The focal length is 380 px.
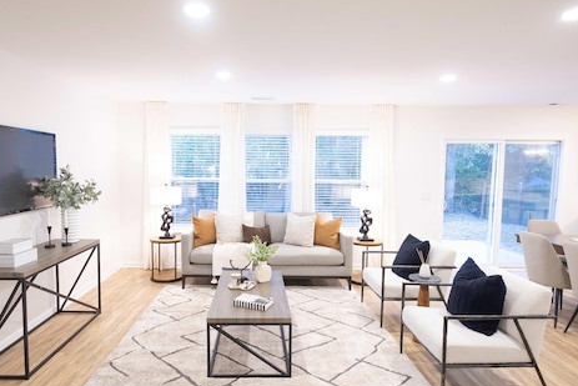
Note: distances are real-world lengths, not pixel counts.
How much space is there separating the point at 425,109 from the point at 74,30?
4.92 m

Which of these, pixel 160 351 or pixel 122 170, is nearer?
pixel 160 351

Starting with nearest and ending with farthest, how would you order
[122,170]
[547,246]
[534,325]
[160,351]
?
[534,325] → [160,351] → [547,246] → [122,170]

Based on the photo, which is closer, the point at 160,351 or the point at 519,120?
the point at 160,351

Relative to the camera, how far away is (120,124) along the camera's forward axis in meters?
5.55

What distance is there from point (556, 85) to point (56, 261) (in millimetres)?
5411

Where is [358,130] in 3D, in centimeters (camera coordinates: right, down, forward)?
(105, -96, 591)

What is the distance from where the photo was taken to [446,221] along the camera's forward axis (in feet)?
20.2

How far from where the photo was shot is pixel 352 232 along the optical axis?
5.89 meters

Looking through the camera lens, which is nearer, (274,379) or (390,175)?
(274,379)

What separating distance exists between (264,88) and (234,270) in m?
2.16

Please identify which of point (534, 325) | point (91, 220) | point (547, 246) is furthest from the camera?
point (91, 220)

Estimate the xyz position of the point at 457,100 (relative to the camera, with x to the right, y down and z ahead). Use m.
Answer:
(2.30, -1.27, 5.41)

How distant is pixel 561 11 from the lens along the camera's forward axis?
8.09ft

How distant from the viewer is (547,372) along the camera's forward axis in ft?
10.0

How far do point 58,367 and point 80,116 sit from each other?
115 inches

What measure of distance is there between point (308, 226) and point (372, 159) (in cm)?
155

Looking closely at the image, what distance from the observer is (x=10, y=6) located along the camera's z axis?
2209 mm

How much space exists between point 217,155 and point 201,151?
0.26 m

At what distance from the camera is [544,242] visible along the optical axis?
157 inches

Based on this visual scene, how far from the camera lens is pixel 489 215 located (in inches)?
244

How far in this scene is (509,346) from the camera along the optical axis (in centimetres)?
256

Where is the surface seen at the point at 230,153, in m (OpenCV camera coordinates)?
(-0.90, -0.60, 5.63)
